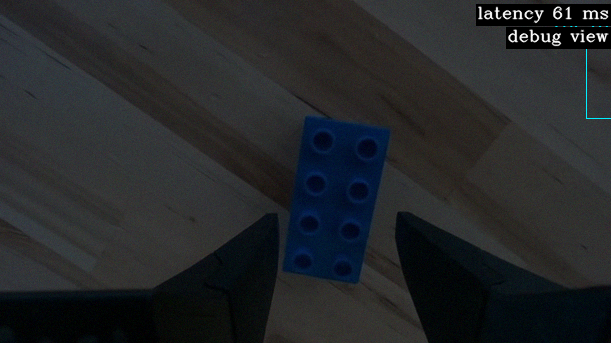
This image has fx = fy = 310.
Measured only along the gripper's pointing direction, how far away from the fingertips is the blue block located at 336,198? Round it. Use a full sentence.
Looking down the gripper's axis, the fingertips are behind the blue block located at 336,198 by 1 cm.
